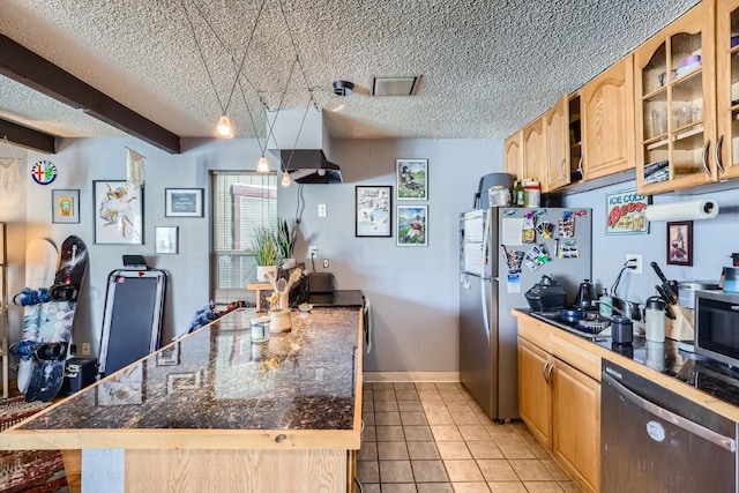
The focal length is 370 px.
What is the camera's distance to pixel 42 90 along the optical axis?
2090 mm

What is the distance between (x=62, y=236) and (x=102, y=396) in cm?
334

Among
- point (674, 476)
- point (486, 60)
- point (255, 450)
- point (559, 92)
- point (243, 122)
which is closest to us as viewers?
point (255, 450)

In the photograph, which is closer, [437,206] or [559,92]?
[559,92]

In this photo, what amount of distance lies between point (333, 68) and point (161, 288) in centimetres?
269

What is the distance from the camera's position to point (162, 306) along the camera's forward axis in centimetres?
353

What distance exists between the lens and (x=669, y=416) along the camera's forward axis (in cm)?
127

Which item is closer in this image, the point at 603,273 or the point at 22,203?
the point at 603,273

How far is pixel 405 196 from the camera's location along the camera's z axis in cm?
354

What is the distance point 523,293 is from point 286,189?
224 centimetres

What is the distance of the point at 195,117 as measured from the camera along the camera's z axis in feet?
9.82

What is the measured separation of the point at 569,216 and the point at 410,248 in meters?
1.39

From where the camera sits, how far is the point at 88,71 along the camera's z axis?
2189 mm

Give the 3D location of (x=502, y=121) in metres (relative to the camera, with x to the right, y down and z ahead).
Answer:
(1.10, -1.02, 3.03)

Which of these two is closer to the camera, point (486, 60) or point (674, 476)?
point (674, 476)

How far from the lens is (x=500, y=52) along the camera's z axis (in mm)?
1945

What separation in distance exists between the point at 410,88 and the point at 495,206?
1.07 meters

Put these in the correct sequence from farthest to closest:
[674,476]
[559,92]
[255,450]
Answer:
[559,92]
[674,476]
[255,450]

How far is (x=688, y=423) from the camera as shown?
47.3 inches

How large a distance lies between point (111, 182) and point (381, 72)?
2999mm

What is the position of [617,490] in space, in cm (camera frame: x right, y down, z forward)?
(104, 102, 154)

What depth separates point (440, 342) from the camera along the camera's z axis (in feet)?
11.6

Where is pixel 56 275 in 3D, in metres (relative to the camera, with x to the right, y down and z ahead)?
(-2.97, 0.27, 3.49)
